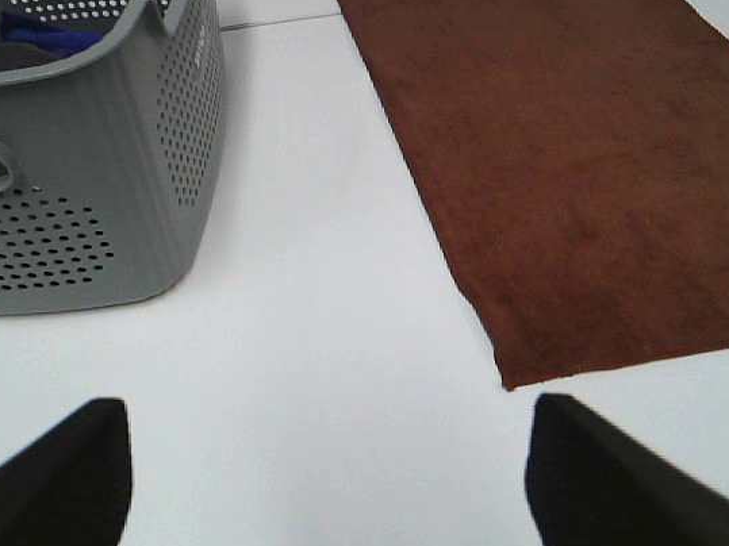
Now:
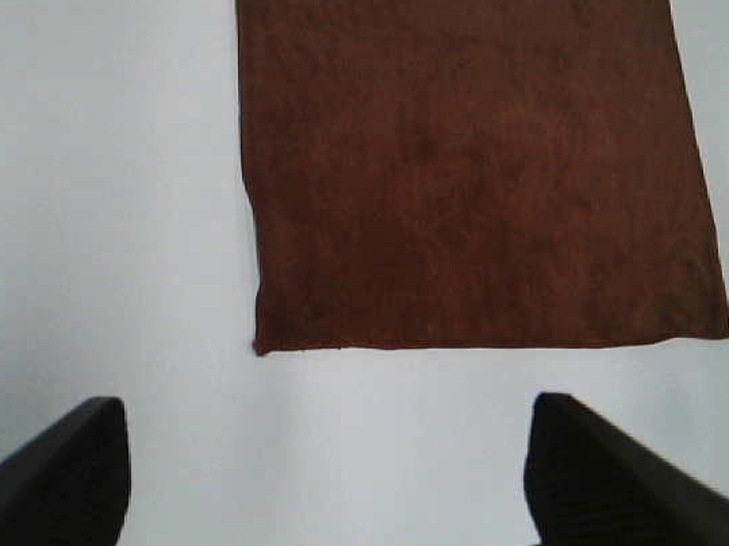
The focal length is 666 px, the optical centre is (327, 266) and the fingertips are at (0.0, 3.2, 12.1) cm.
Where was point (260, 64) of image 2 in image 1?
[447, 224]
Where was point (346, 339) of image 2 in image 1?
[575, 368]
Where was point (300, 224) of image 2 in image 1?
[508, 304]
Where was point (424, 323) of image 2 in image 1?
[638, 345]
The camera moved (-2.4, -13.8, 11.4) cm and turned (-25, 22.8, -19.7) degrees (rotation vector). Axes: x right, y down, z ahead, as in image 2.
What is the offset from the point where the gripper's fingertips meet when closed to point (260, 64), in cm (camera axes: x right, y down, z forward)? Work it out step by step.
Match in image 1: (447, 224)
Lens distortion: small
With the camera's turn undone = (447, 224) rotated by (25, -22.8, 19.7) degrees = (242, -93)
Shift in y = -93 - 64 = -157 px
Pixels from centre = -93 - 266 = -359 px
Depth = (focal length × move down - pixels from centre × move ahead) / shift = (666 × (-13.8) - (-359) × 11.4) / (-157) = (-9190.8 - (-4092.6)) / (-157) = -5098.2 / (-157) = 32.5 cm
Right of the camera = (x - centre x) × depth / focal length = (260 - 327) × 32.5 / 666 = -3.3 cm
Down from the camera = (y - centre y) × depth / focal length = (64 - 266) × 32.5 / 666 = -9.9 cm
Offset = (right, down, depth) - fingertips = (-3.3, -9.9, 32.5) - (0.0, 3.2, 12.1) = (-3.3, -13.1, 20.4) cm
Between the fingers? no
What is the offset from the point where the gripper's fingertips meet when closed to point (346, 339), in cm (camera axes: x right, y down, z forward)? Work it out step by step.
Match in image 1: (575, 368)
Lens distortion: small
With the camera's turn undone = (575, 368) rotated by (25, -22.8, 19.7) degrees = (305, 106)
Shift in y = 106 - 339 = -233 px
Pixels from centre = 106 - 266 = -160 px
Depth = (focal length × move down - pixels from centre × move ahead) / shift = (666 × (-13.8) - (-160) × 11.4) / (-233) = (-9190.8 - (-1824)) / (-233) = -7366.8 / (-233) = 31.6 cm
Right of the camera = (x - centre x) × depth / focal length = (346 - 327) × 31.6 / 666 = 0.9 cm
Down from the camera = (y - centre y) × depth / focal length = (339 - 266) × 31.6 / 666 = 3.5 cm
Offset = (right, down, depth) - fingertips = (0.9, 3.5, 31.6) - (0.0, 3.2, 12.1) = (0.9, 0.3, 19.5) cm
Between the fingers? no
